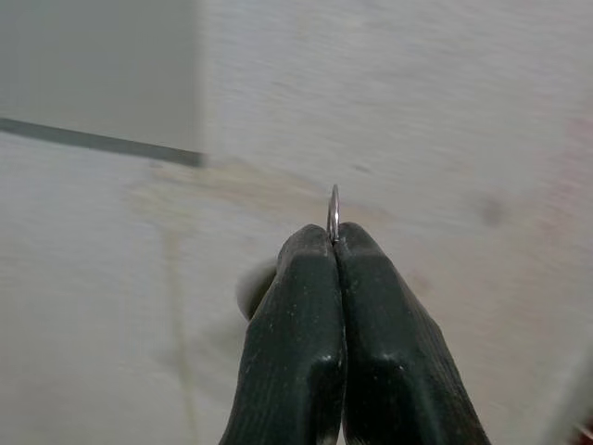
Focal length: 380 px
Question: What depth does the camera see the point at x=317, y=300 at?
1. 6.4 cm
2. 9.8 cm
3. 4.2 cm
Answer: 1.

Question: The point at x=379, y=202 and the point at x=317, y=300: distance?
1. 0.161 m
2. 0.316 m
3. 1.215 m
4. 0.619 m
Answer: 1.

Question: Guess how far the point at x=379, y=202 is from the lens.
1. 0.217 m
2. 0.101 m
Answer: 1.

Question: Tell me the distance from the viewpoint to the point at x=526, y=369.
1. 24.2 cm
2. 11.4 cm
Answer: 1.

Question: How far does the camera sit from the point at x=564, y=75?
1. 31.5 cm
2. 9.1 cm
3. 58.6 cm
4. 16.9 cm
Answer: 4.

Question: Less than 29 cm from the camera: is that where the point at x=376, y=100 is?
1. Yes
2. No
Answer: 1.

